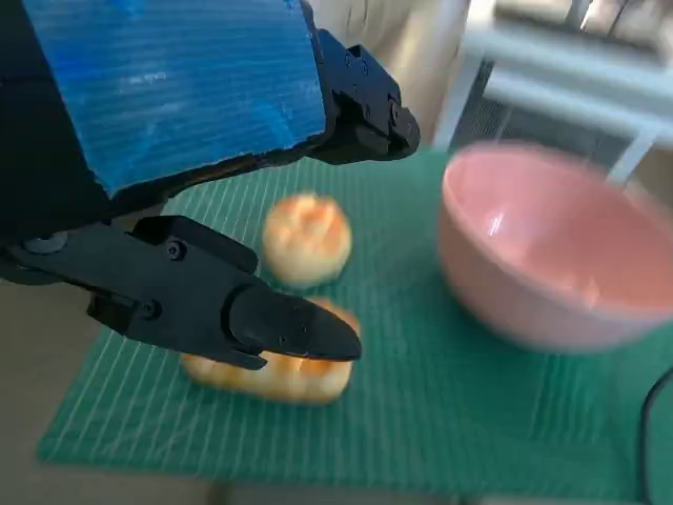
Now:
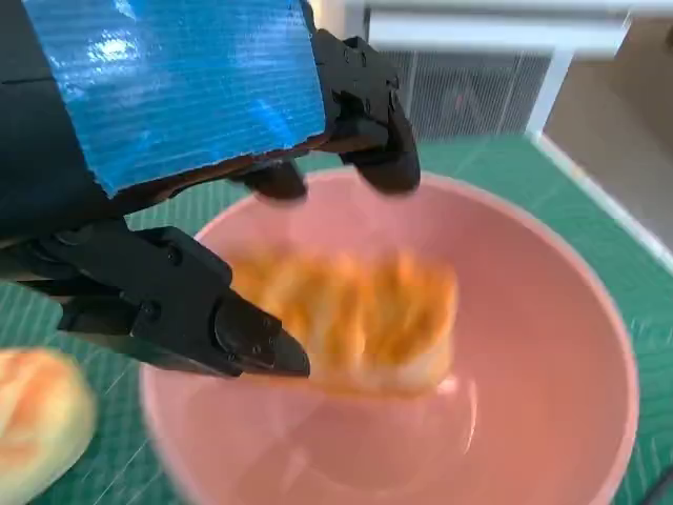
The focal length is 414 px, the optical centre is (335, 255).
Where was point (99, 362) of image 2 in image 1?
hidden
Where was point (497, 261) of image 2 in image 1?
[611, 223]
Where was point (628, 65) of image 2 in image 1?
out of view
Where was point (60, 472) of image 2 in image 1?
[329, 269]
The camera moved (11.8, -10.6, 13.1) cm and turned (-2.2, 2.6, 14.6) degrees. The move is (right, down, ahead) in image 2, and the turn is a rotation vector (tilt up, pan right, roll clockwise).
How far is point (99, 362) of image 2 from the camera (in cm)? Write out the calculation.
Match in image 1: hidden, so can't triangulate
Depth: about 25.6 cm
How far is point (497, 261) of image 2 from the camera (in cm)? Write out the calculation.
Match in image 1: (611, 223)
Lens distortion: small
With the camera's turn undone = (611, 223) rotated by (2.2, -2.6, -14.6) degrees = (568, 143)
Disparity in y = 143 - 261 = -118 px
Pixels from centre = 143 - 255 = -112 px
Depth = (focal length * move down - pixels from centre * move ahead) / disparity = (414 * (-10.6) - (-112) * 13.1) / (-118) = (-4388.4 - (-1467.2)) / (-118) = -2921.2 / (-118) = 24.8 cm
